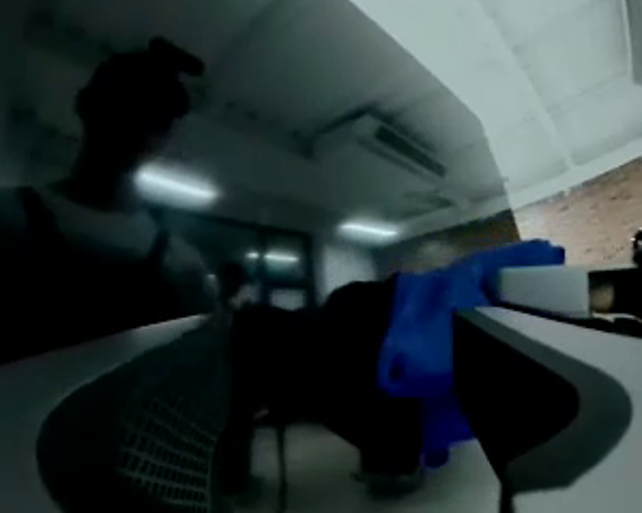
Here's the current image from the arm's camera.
Question: What's the z-distance of the point at 576,185 from the camera? Report lengths in m. Answer in a sentence.
Answer: The camera is 3.81m from the point at 576,185.

Question: Estimate depth: the point at 606,65. Report lengths in m. Tell me briefly.
Answer: 1.93m from the camera.

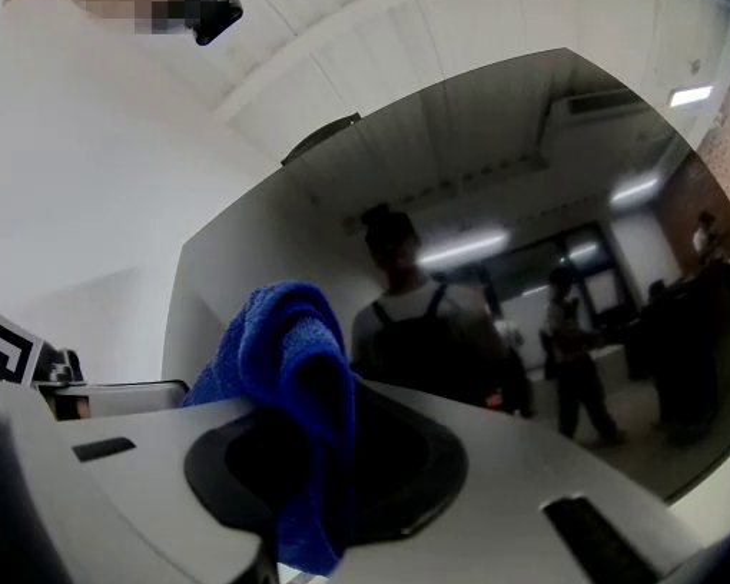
Question: What's the z-distance of the point at 314,100 from the camera? Report lengths in m. Answer in a sentence.
Answer: The camera is 1.14m from the point at 314,100.

Question: Estimate depth: the point at 427,82. Report lengths in m. Tell me briefly.
Answer: 1.14m from the camera.

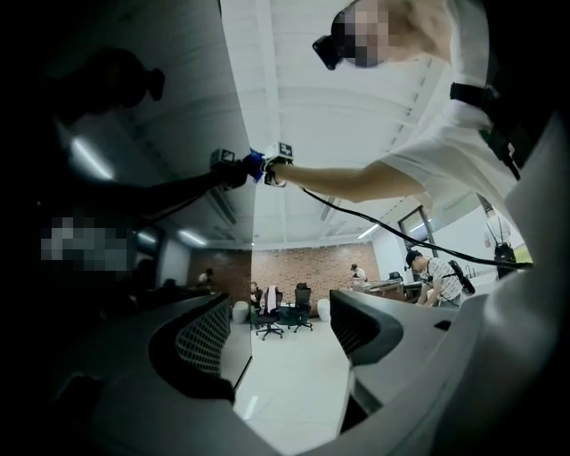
Question: What's the z-distance of the point at 252,101 from the camera? Report lengths in m. Answer in a sentence.
Answer: The camera is 1.12m from the point at 252,101.

Question: Estimate depth: the point at 301,121. Report lengths in m. Tell me briefly.
Answer: 1.38m from the camera.

